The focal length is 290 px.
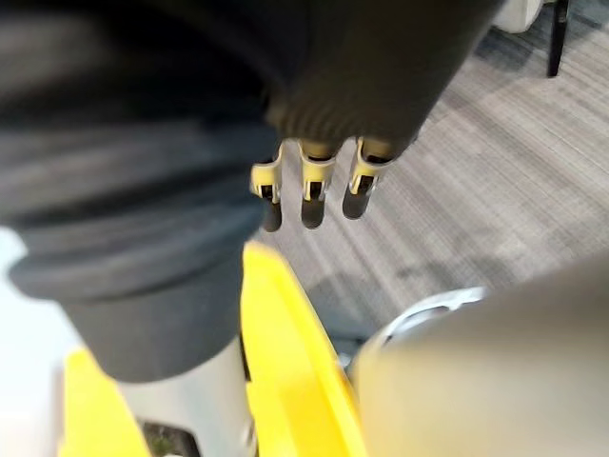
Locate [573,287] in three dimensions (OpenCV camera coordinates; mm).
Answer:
(104, 17, 106)

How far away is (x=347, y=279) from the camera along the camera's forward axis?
63.2cm

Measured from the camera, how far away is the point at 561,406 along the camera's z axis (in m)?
0.094

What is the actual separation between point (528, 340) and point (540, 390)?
0.017m

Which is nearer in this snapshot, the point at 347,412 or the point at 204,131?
the point at 204,131

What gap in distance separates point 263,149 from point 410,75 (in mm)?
37

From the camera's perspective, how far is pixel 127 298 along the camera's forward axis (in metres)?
0.052

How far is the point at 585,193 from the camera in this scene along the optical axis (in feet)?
1.575

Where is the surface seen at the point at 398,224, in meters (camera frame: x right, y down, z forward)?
(0.216, -0.036, 0.608)

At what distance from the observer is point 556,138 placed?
1.722ft

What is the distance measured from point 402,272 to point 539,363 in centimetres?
49.1

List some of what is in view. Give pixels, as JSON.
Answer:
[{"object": "yellow lid", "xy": [294, 362]}]

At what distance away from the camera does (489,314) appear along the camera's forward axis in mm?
127

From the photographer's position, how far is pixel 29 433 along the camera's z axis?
318 millimetres

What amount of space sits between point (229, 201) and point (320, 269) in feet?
2.044

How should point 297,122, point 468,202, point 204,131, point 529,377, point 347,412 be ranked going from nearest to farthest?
point 204,131 → point 297,122 → point 529,377 → point 347,412 → point 468,202

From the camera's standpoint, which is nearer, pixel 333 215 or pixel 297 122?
pixel 297 122

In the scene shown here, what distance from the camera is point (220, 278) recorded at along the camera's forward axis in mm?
61
